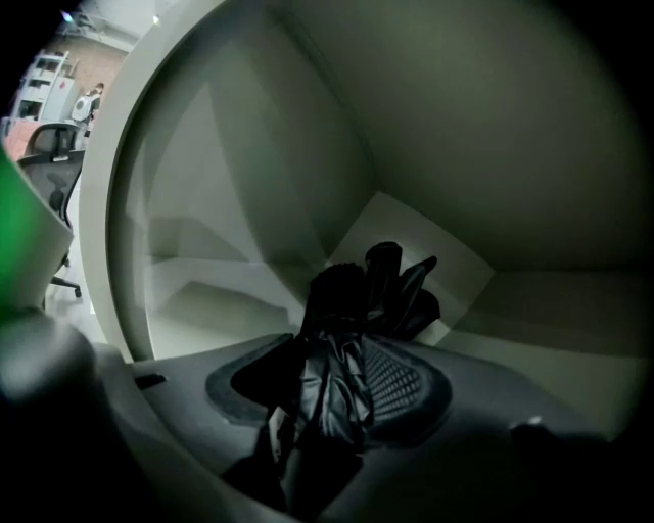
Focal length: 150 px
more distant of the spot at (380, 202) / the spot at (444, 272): the spot at (380, 202)
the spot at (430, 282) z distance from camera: 27cm
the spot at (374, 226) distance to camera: 32cm
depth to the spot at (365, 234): 33cm
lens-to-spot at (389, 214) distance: 31cm
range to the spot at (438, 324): 26cm
